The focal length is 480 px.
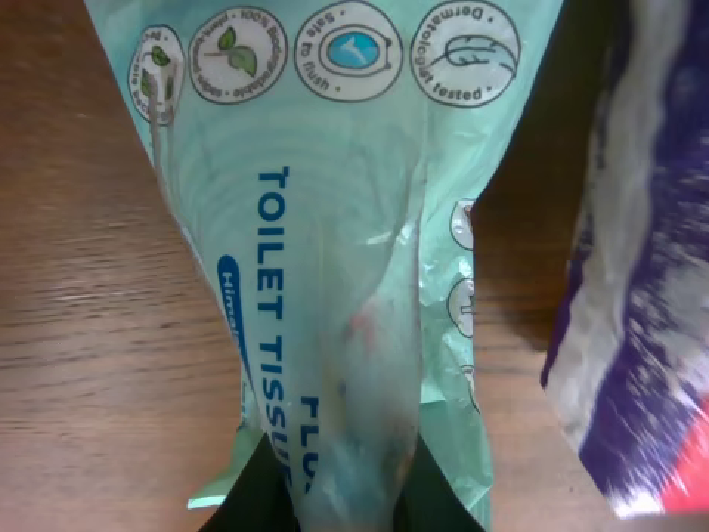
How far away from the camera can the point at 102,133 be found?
0.125 m

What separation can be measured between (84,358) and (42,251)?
40 millimetres

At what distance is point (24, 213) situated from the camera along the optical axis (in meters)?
0.136

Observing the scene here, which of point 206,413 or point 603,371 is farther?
point 206,413

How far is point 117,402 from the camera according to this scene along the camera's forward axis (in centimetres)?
16.9

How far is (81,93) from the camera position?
0.394 feet

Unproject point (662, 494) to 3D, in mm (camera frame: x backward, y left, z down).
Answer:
(-107, -69, 51)

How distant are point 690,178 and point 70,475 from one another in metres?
0.225

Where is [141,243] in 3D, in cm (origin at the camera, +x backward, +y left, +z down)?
(-14.0, 6.3, -0.7)

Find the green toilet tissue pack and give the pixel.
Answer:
(333,281)

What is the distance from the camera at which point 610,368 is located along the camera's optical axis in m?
0.110

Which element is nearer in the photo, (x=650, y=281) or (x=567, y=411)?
(x=650, y=281)

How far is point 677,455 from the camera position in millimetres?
102

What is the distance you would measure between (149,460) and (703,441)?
0.177 m

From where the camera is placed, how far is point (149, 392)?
0.547ft

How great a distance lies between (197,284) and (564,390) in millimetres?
108

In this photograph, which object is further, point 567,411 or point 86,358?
point 86,358

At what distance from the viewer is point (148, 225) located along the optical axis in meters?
0.137
